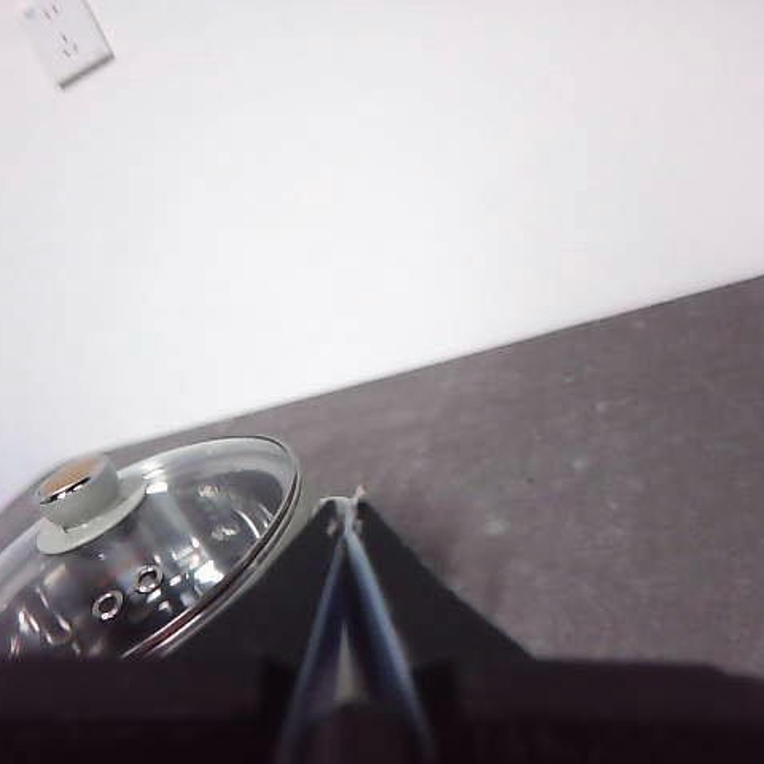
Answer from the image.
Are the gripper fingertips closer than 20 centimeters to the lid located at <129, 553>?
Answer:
Nope
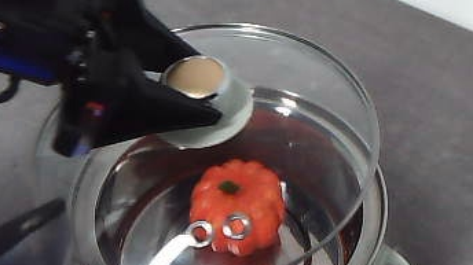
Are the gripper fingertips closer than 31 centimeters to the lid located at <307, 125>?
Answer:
Nope
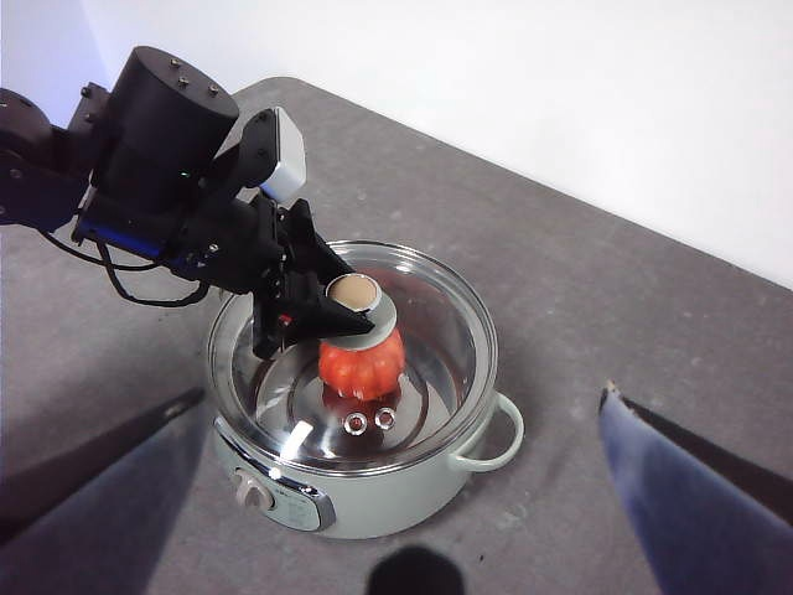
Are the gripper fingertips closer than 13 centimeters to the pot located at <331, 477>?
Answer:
Nope
